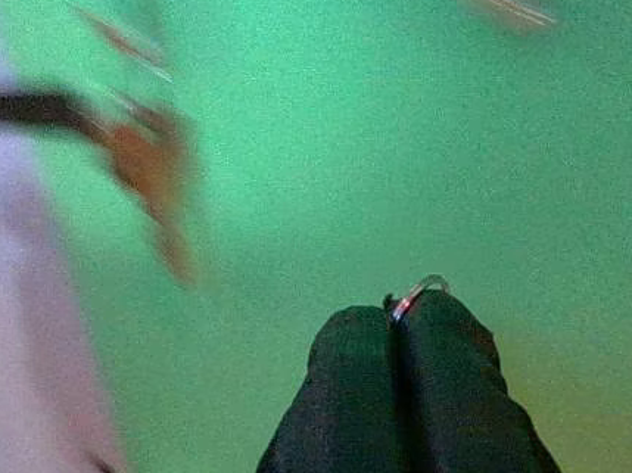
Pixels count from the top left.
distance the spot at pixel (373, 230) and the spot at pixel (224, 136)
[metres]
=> 0.050 m.
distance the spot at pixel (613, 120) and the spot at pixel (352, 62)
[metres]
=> 0.052 m.
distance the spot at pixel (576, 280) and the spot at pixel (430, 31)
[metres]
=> 0.052 m.
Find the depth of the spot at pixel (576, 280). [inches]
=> 4.1 in.
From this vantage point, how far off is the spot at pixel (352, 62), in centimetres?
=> 12.2 cm.
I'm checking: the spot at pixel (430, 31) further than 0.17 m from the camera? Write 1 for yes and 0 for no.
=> 0
